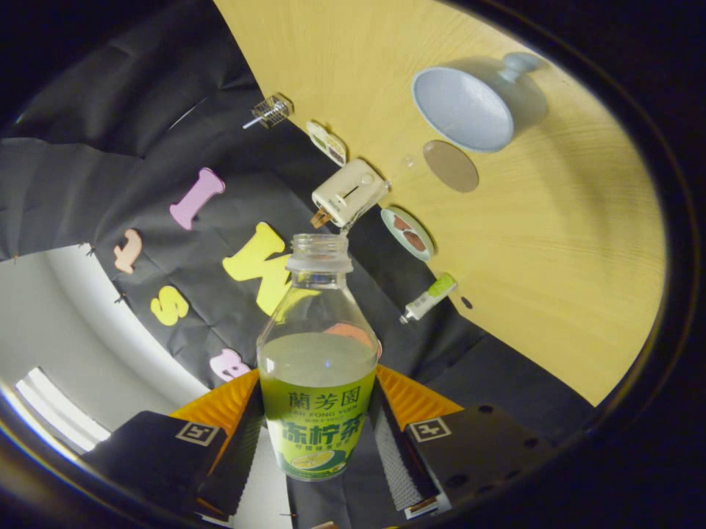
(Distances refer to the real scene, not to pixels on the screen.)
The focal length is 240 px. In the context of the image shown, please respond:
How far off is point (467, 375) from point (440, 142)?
0.934 metres

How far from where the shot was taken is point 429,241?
2.258ft

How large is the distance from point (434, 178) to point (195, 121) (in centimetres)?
105.8

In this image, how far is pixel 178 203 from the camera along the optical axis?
809 millimetres

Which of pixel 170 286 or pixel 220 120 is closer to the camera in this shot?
pixel 220 120

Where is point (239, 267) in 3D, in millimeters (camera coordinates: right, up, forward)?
(-468, -11, 904)

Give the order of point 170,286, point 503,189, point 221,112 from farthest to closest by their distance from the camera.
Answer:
point 170,286 > point 221,112 > point 503,189

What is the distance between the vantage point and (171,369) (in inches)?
40.60

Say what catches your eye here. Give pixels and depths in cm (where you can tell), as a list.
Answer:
- small wire basket [271,112]
- pale blue cup [464,108]
- clear bottle [317,353]
- cream toaster [349,192]: 55.5 cm
- green-capped tube [429,297]: 70.8 cm
- wooden table [561,242]

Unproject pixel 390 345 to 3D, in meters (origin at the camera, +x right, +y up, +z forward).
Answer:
(0.171, -0.394, 0.953)

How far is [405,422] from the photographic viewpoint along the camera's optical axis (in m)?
0.072

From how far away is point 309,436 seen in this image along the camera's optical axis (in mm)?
84

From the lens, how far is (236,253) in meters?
0.890

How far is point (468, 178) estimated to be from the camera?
1.111 feet

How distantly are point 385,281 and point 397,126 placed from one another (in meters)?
0.658

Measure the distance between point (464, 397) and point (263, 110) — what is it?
133.9 centimetres

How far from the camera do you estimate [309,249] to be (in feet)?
0.326

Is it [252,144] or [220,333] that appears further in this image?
[220,333]
